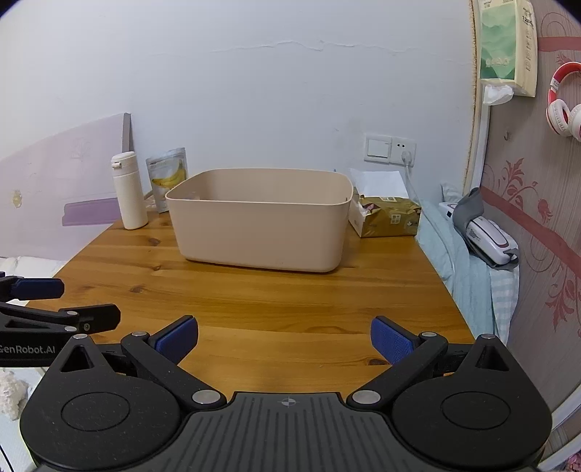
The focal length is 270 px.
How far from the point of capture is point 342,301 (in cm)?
35.9

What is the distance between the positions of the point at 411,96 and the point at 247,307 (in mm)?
779

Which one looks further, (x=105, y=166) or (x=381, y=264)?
(x=105, y=166)

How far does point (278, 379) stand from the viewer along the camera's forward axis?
0.25 meters

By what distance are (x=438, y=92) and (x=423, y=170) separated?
0.28 metres

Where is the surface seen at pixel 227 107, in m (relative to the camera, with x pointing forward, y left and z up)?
(0.726, 0.186, 0.451)

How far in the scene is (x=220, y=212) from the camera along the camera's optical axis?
36.5 centimetres

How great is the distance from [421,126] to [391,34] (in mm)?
317

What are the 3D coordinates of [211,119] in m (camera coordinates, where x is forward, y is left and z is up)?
(0.744, 0.239, 0.423)

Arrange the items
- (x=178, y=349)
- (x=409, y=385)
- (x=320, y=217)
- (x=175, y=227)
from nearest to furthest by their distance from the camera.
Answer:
(x=409, y=385), (x=178, y=349), (x=320, y=217), (x=175, y=227)

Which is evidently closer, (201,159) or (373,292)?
(373,292)

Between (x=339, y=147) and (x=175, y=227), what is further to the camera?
(x=339, y=147)

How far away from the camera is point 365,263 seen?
1.449 ft

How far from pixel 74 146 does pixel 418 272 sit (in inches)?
44.61

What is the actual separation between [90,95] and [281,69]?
2.332ft

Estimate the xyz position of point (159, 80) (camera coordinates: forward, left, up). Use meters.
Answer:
(0.667, 0.418, 0.566)

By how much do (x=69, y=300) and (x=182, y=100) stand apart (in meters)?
0.68

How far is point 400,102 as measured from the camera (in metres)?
0.69

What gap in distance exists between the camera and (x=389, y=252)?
474 mm

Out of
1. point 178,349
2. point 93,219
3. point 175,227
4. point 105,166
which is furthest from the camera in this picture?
point 93,219

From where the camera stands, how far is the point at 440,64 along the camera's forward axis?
59.9 centimetres

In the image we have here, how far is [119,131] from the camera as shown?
0.70 m

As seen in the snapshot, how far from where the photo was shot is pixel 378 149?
77.1 cm
